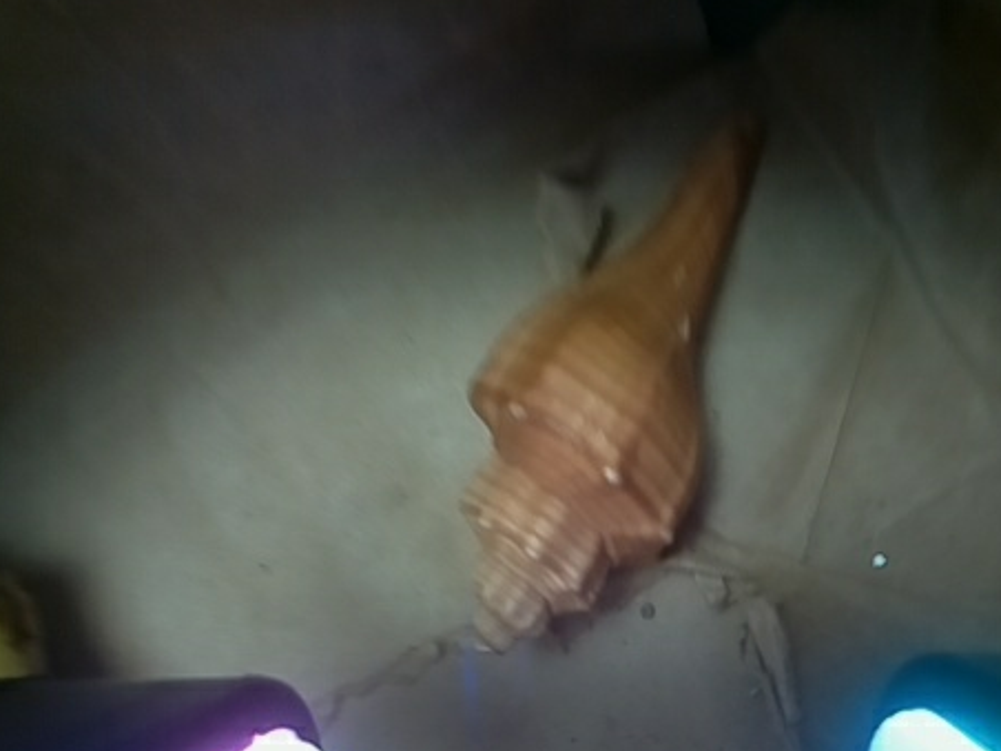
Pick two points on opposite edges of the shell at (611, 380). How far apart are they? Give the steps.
Real size ≈ 2.9 cm
Edge pixels: (487, 357), (698, 397)
Size in pixels = √((698 − 487)² + (397 − 357)²) = 215 px
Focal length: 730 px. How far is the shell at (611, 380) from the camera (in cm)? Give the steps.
Depth = focal length × real size / size in pixels = 730 × 2.9 / 215 = 9.8 cm
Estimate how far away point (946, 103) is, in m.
0.10
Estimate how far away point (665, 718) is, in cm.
11.2
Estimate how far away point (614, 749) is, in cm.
11.2
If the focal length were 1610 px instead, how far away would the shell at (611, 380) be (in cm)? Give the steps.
Depth = focal length × real size / size in pixels = 1610 × 2.9 / 215 = 21.7 cm
